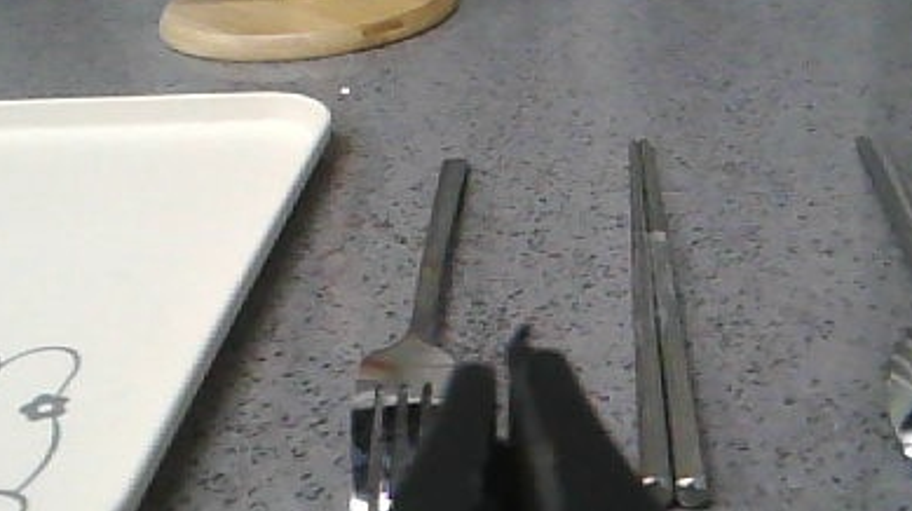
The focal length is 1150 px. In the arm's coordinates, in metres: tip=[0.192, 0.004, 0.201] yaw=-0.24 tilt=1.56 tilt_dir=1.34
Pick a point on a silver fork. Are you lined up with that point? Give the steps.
Silver fork: pixel (416, 331)
Where the gripper would land if lowered straight down: below the picture
Error right in the picture ≈ -0.032 m
Error up in the picture ≈ 0.170 m
Picture right, in the arm's axes = (cos(yaw), sin(yaw)) = (cos(-0.24), sin(-0.24)) = (0.971, -0.238)
Picture up, in the arm's axes = (-sin(yaw), cos(yaw)) = (0.238, 0.971)
Move = error right × picture right + error up × picture up = -0.032 × (0.971, -0.238) + 0.170 × (0.238, 0.971) = (0.009, 0.173) m
Target = tip + move = (0.192, 0.004) + (0.009, 0.173) = (0.201, 0.177) m
Distance to move = √(0.009² + 0.173²) = 0.173 m
Lined up (within 0.02 m)? 0.173 ≥ 0.02, so no
